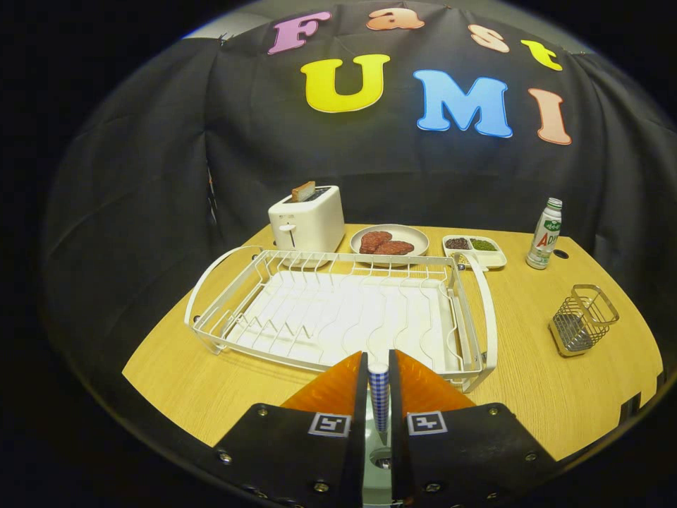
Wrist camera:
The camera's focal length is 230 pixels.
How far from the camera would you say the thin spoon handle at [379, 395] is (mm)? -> about 105 millimeters
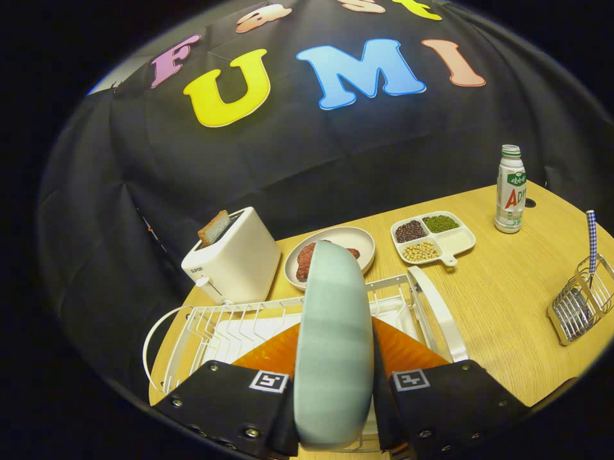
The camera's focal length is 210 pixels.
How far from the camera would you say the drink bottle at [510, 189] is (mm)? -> about 229 millimeters
